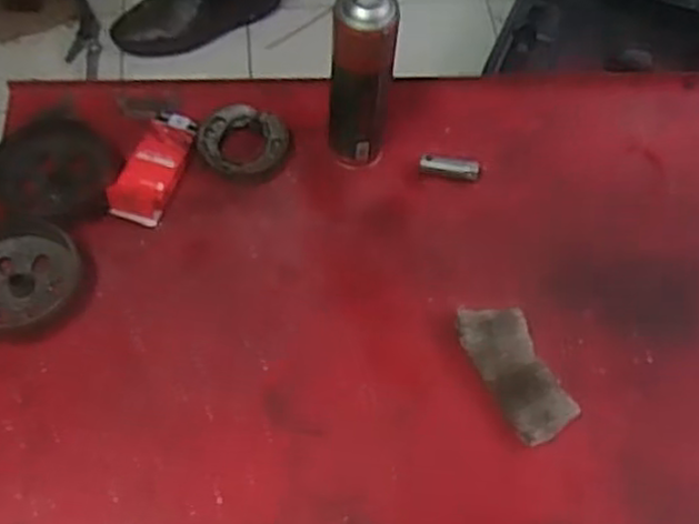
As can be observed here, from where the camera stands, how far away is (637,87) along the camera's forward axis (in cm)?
107.3

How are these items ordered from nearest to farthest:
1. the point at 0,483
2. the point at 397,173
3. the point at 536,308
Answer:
the point at 0,483
the point at 536,308
the point at 397,173

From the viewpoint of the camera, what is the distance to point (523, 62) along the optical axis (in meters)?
1.253

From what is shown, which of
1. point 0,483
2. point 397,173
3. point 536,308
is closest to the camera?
point 0,483

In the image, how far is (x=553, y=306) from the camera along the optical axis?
2.752 feet

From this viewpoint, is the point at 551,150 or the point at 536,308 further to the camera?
the point at 551,150

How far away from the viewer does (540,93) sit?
1.085 meters

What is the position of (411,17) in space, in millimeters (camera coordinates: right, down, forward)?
(105, -403, 1404)

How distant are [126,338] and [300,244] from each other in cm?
21.3

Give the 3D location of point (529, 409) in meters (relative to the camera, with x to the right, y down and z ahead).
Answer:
(0.177, 0.147, 0.766)

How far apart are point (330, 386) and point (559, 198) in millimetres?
357

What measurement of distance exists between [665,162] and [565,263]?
0.657 feet

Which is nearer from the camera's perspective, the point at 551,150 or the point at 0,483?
the point at 0,483

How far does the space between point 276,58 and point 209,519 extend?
2.804 ft

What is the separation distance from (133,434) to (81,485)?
0.219 ft

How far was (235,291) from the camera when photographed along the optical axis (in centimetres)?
84.3

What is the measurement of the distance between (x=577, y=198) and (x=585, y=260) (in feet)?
0.292

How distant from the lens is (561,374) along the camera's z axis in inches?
31.40

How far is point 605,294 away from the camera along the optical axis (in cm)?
84.0

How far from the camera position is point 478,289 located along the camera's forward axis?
853mm

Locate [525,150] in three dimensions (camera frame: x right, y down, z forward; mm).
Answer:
(209, -127, 973)

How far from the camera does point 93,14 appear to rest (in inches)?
53.81
